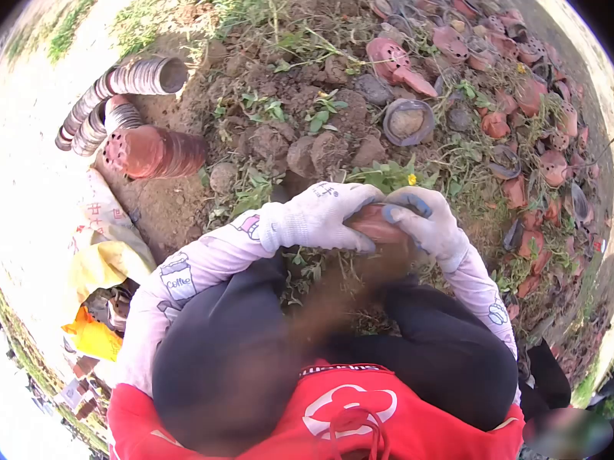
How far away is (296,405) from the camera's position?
16.7 cm

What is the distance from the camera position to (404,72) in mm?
364

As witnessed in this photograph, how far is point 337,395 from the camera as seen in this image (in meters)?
0.169

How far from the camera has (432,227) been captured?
25.4 cm

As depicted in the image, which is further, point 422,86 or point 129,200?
point 129,200

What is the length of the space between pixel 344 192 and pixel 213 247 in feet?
0.538

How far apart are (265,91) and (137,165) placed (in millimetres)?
257

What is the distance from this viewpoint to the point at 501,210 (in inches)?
19.77

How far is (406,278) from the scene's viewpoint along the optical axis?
460 millimetres

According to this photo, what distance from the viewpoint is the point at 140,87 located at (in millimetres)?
388

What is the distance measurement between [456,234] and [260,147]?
341 mm

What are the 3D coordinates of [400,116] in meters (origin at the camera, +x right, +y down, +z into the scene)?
(0.180, -0.219, 0.389)

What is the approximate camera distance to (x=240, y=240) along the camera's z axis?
10.06 inches

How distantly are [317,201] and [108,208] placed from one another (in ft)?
2.068

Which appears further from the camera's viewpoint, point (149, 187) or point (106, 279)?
point (149, 187)

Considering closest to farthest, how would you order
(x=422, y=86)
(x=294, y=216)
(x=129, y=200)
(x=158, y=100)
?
(x=294, y=216)
(x=422, y=86)
(x=158, y=100)
(x=129, y=200)

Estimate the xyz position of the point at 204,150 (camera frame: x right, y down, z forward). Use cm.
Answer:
(-23.5, -18.9, 49.0)

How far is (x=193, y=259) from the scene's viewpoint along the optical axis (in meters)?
0.251

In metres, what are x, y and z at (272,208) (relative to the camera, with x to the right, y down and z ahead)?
(-0.039, -0.025, 0.268)

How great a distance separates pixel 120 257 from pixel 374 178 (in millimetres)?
586

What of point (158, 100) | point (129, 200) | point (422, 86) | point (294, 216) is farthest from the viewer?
point (129, 200)

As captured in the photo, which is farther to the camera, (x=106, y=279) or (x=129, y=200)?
(x=129, y=200)

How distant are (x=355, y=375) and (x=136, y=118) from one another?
69.1 centimetres
